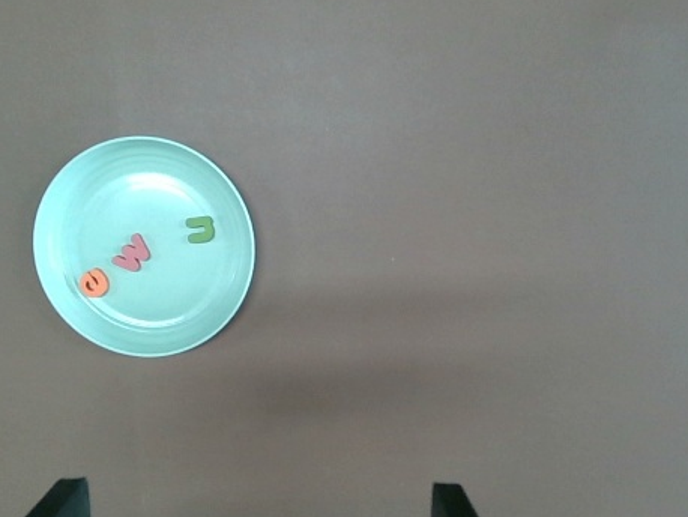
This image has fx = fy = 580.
The breadth of the blue plate is about 8 in.
